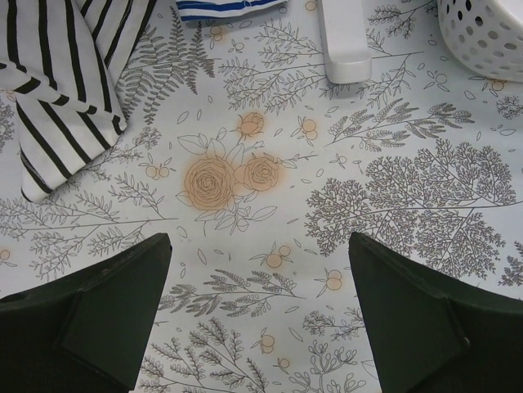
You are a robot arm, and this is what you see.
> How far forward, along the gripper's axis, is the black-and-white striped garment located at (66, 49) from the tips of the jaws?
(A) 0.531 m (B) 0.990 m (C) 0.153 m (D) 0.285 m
C
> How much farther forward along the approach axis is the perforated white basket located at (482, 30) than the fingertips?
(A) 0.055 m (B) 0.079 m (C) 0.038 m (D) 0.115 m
D
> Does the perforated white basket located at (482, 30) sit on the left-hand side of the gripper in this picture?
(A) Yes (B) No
B
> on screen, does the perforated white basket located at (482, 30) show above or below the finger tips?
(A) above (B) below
A
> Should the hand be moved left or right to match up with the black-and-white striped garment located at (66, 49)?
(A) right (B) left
B
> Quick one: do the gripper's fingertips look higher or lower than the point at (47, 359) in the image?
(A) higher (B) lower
A
